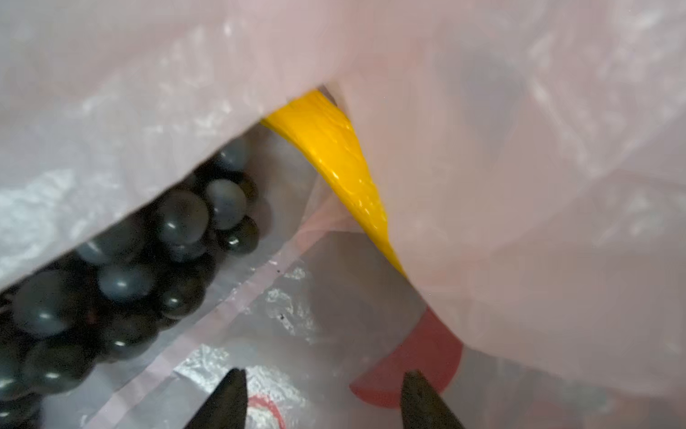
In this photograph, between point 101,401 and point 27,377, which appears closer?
point 27,377

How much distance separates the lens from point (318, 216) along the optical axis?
156 millimetres

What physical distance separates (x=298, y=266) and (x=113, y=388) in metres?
0.10

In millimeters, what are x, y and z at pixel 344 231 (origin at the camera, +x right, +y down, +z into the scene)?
(0, 8, 156)

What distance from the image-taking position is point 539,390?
15.6 cm

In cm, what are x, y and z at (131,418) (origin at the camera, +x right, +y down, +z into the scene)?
(-9.5, 8.5, 13.3)

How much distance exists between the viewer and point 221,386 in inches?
3.28

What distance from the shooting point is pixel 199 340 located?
0.14 m

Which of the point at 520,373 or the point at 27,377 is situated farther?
the point at 520,373

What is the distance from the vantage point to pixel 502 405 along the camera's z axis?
0.501ft

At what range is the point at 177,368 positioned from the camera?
0.452 feet

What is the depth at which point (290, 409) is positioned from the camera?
14.1cm

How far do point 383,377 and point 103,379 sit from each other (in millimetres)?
129

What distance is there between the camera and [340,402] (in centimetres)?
14.4

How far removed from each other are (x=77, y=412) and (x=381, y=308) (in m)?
0.14

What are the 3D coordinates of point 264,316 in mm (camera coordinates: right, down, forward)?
(-38, 46, 146)

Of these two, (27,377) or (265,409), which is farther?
(265,409)

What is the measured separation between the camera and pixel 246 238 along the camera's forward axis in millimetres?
132

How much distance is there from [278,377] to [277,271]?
0.04m

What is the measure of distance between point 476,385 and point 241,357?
11.3 cm
